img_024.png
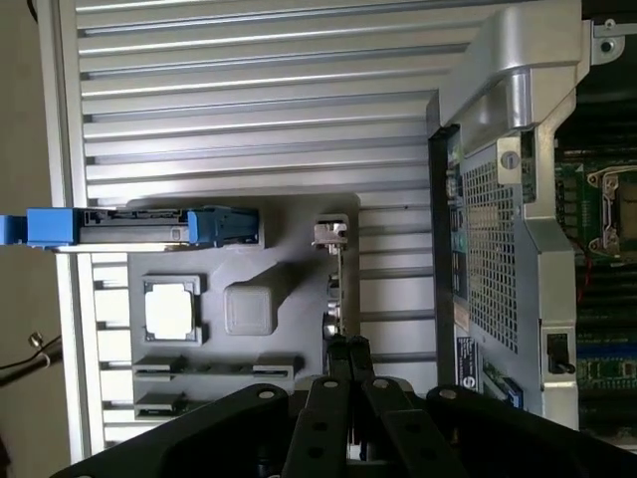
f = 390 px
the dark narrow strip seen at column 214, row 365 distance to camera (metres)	0.36
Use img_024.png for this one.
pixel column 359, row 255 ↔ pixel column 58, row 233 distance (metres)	0.23
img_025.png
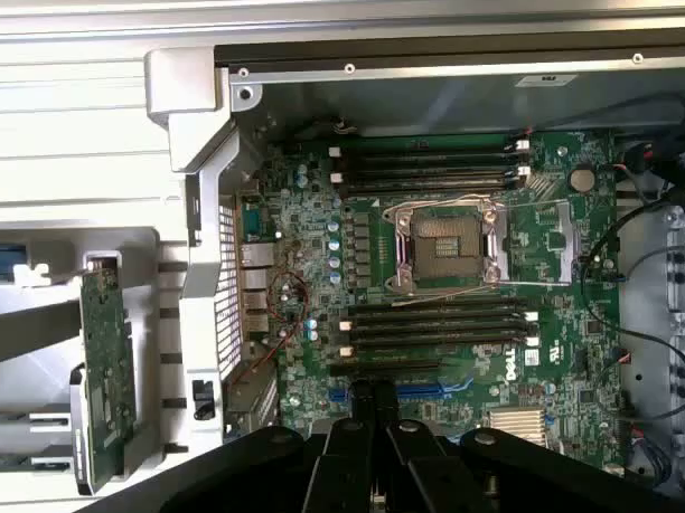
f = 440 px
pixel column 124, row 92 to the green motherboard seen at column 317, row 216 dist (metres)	0.20
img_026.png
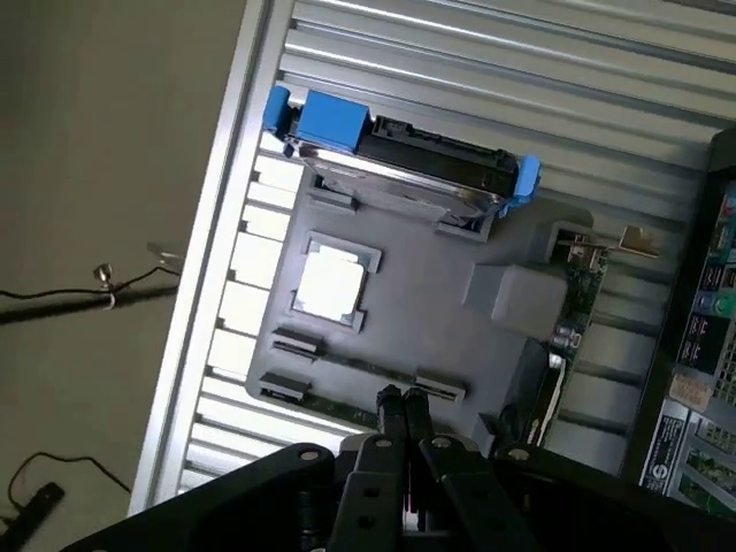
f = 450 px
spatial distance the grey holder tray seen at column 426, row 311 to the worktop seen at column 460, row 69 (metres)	0.18
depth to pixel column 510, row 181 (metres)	0.18
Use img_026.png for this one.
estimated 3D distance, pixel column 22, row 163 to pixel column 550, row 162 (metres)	1.49
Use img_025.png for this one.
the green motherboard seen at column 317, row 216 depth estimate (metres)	0.36
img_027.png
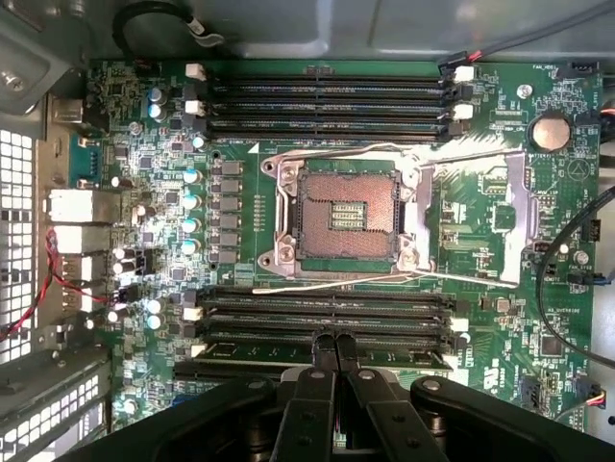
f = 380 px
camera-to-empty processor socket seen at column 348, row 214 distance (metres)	0.22
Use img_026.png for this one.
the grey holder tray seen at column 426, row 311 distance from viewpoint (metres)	0.33
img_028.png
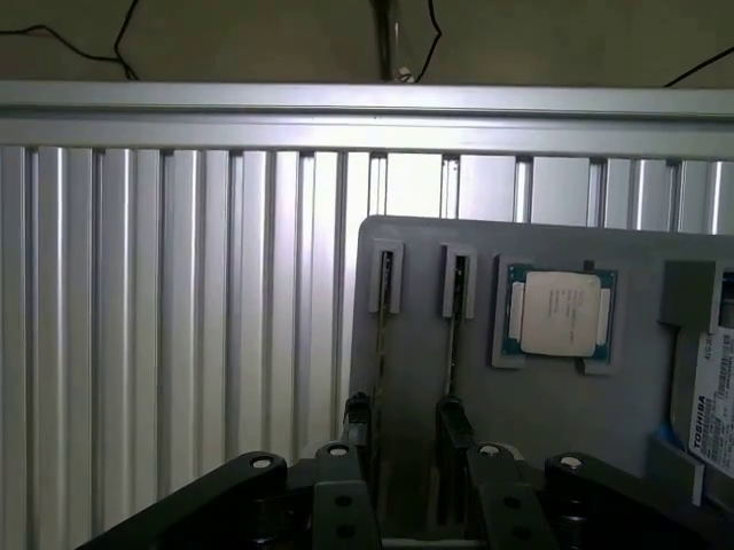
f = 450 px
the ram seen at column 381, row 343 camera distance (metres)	0.24
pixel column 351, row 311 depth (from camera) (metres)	0.25
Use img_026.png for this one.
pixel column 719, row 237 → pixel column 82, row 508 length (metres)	1.59
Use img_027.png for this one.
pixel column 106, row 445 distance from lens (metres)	0.07
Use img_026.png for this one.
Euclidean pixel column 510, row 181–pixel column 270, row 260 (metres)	0.21
